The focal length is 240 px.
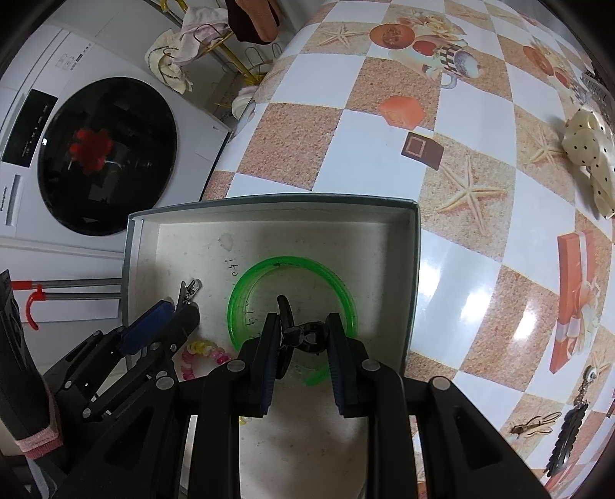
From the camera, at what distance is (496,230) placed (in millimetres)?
103

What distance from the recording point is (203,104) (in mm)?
866

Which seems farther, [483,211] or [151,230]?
[151,230]

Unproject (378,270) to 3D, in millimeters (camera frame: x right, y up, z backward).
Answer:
(42, -4, -124)

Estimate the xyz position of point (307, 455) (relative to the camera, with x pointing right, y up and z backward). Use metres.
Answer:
(0.005, -0.140, -0.129)

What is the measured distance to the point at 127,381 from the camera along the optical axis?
0.269ft

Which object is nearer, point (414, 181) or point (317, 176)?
point (414, 181)

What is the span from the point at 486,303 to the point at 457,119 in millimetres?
120

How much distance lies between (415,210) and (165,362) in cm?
14.9

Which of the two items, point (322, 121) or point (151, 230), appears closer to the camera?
point (322, 121)

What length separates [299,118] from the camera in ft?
0.494

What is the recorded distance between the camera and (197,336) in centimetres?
16.5

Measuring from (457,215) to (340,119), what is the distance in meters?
0.099

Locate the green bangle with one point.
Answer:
[342, 296]

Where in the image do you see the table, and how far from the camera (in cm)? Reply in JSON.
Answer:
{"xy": [454, 115], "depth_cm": 11.2}

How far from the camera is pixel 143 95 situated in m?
0.463

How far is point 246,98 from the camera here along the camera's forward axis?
585 millimetres

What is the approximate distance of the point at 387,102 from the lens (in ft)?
0.421

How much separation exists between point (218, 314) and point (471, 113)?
0.760 feet
